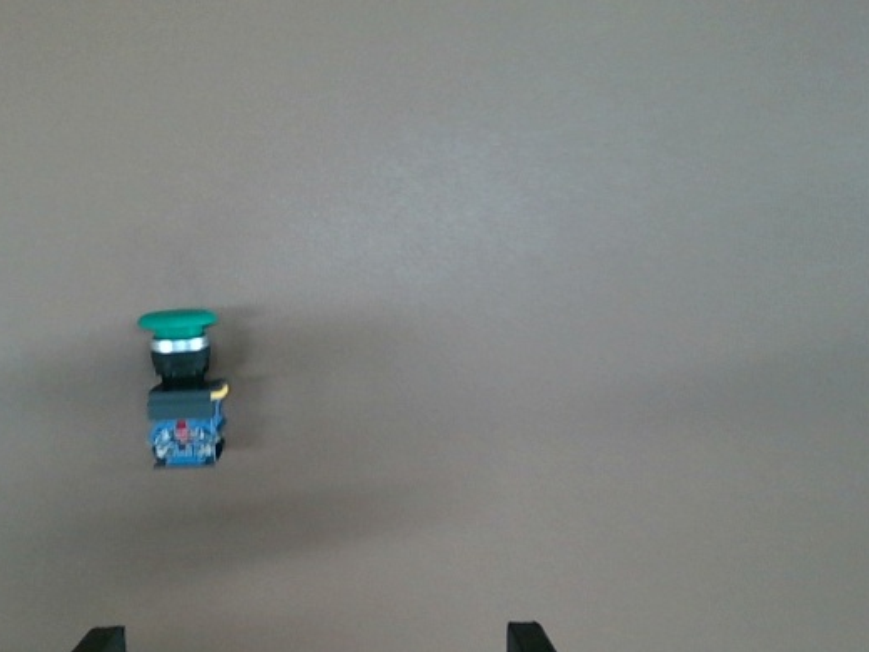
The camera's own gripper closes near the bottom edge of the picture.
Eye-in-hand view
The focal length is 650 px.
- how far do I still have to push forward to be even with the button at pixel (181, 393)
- roughly 17.2 centimeters
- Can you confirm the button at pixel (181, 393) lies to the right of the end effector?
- no
